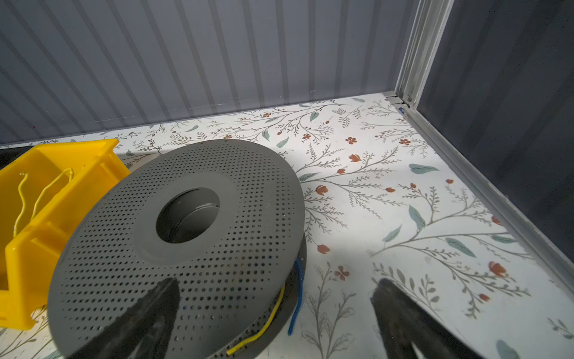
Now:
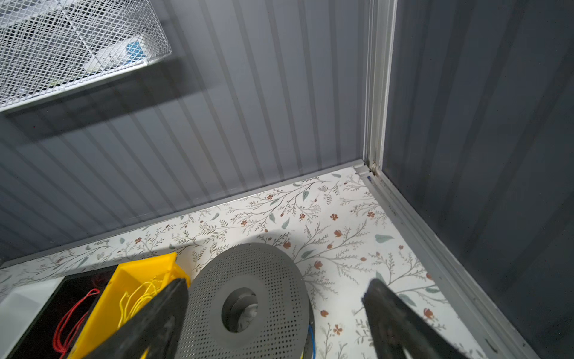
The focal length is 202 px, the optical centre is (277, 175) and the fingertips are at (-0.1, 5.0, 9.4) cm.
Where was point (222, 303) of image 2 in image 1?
[165, 204]
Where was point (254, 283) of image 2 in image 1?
[220, 183]
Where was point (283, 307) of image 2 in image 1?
[260, 216]
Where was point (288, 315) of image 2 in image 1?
[267, 228]
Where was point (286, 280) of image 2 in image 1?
[271, 183]
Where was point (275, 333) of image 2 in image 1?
[238, 250]
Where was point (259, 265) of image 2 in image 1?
[234, 163]
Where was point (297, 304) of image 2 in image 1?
[284, 214]
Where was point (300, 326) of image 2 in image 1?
[284, 246]
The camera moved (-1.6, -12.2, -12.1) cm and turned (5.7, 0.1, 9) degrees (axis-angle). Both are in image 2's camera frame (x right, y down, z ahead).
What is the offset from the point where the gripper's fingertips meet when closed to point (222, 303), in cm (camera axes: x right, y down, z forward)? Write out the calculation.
In image 1: (165, 204)
Lens distortion: small, but non-square pixels can throw off triangulation
Depth ≈ 30.5 cm
Right of the camera ≈ -8.2 cm
Down from the camera ≈ 18.2 cm
Offset = (right, down, depth) − fingertips = (-8.2, 18.2, 30.5) − (-0.1, 5.0, 9.4) = (-8.1, 13.2, 21.1) cm
Would closing now pinch that exact spot? no
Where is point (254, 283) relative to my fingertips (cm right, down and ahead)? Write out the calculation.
In image 1: (220, 183)
Lens distortion: small, but non-square pixels can throw off triangulation
Depth ≈ 31.4 cm
Right of the camera ≈ -3.5 cm
Down from the camera ≈ 15.8 cm
Offset = (right, down, depth) − fingertips = (-3.5, 15.8, 31.4) − (-0.1, 5.0, 9.4) = (-3.4, 10.8, 22.0) cm
Would closing now pinch that exact spot? no
